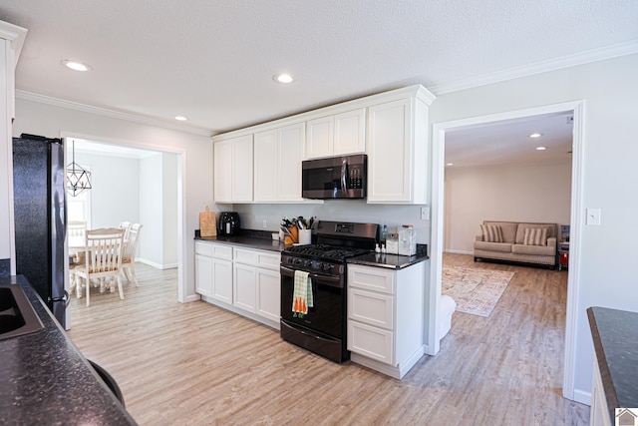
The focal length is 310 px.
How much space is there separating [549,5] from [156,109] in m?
3.51

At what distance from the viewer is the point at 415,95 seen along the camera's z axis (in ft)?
8.44

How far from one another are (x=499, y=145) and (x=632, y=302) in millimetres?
3963

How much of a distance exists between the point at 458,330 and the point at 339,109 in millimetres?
2666

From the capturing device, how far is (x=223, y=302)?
158 inches

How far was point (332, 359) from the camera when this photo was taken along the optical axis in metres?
2.70

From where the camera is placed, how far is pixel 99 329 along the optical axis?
3314 millimetres

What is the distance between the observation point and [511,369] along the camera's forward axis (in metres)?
2.62

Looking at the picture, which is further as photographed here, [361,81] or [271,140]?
[271,140]

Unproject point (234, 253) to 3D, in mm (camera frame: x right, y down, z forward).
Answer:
(-1007, 489, 3742)

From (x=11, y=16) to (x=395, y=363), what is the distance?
3.29 meters

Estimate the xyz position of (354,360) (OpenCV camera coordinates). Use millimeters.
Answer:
(306, 1278, 2711)

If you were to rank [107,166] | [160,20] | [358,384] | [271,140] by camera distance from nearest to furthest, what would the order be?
1. [160,20]
2. [358,384]
3. [271,140]
4. [107,166]

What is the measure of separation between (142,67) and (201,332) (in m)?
2.53

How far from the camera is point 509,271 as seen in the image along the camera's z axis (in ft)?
20.8

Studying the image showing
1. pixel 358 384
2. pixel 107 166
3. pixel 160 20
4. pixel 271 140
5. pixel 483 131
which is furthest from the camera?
pixel 107 166

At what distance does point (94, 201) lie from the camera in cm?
642

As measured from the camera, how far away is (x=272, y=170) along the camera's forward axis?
3.76 meters

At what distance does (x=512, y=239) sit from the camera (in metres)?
7.34

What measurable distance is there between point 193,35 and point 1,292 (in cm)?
171

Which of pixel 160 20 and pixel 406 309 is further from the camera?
pixel 406 309

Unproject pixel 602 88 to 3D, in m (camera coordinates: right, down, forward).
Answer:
(1.90, -0.83, 2.10)

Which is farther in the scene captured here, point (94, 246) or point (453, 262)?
point (453, 262)
